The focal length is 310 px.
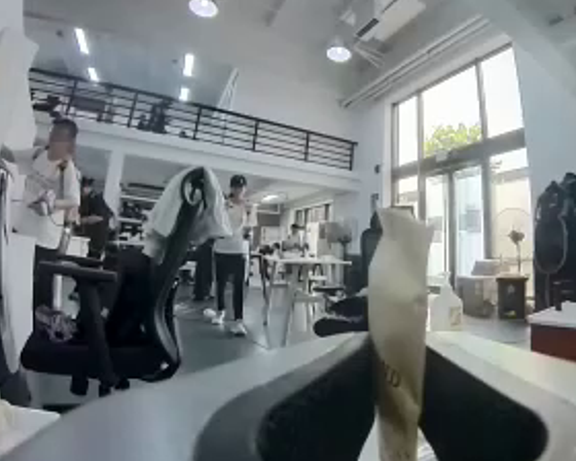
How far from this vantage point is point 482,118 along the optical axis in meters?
4.35

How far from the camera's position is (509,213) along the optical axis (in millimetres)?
3853

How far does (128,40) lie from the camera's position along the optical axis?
19.255 ft

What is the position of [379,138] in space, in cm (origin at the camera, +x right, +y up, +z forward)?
(193.8, 199.2, 634.8)

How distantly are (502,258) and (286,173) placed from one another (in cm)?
449.5

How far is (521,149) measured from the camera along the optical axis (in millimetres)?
3704

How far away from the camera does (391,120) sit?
6241 mm

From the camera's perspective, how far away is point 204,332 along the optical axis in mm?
3124

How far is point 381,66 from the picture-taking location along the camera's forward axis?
585.0 centimetres

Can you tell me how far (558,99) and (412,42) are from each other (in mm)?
3268

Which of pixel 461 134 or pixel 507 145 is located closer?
pixel 507 145

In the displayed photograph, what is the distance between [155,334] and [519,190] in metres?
4.79

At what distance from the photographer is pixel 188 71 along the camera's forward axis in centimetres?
672.5

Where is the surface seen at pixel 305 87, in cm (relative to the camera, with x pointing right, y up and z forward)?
(28.9, 336.8, 694.3)

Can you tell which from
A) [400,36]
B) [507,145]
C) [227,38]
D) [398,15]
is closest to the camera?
[507,145]

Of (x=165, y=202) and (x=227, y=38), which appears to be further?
(x=227, y=38)

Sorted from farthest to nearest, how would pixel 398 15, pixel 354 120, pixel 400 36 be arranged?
pixel 354 120 → pixel 400 36 → pixel 398 15

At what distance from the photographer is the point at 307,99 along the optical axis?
698.5cm

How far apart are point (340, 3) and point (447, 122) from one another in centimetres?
334.4

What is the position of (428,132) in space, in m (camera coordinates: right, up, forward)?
(2.753, 1.938, 5.513)

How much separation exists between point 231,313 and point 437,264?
3.72 m

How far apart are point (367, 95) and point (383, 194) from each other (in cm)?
234.4

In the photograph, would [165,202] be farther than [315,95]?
No
